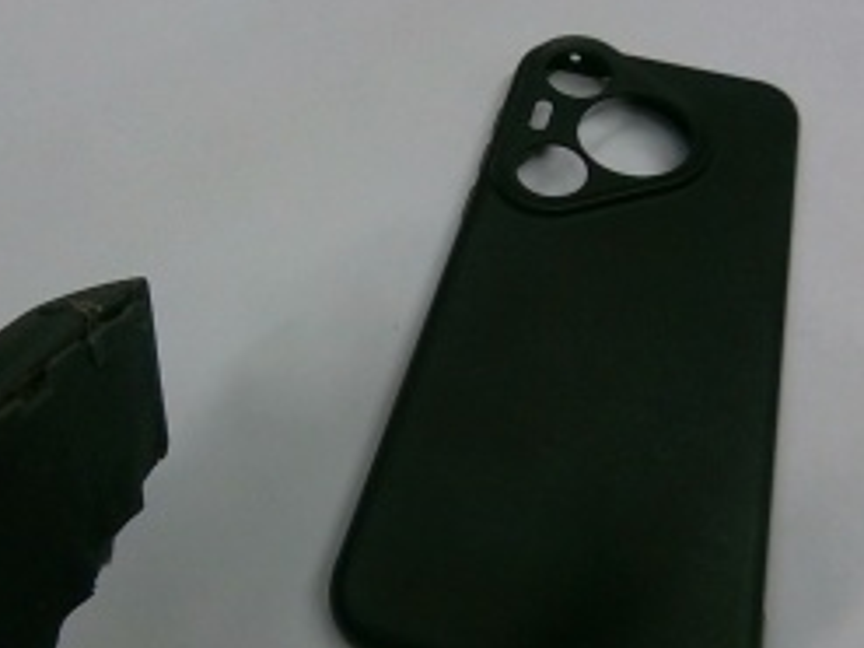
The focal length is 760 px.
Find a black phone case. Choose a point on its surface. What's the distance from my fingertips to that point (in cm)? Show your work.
Where the fingertips would meet: at (526, 335), depth ≈ 11.4 cm
Black phone case: at (550, 569), depth ≈ 14.1 cm
Ahead = object depth - fingertip depth = 14.1 - 11.4 = 2.7 cm
Right of the fingertips ≈ 0.7 cm
Down from the fingertips ≈ 4.5 cm
Total distance = sqrt(ahead^2 + right^2 + down^2) = sqrt(2.7^2 + 0.7^2 + 4.5^2) = 5.3 cm
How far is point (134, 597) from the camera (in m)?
0.148
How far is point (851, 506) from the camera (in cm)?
15.6
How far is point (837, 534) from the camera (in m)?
0.154
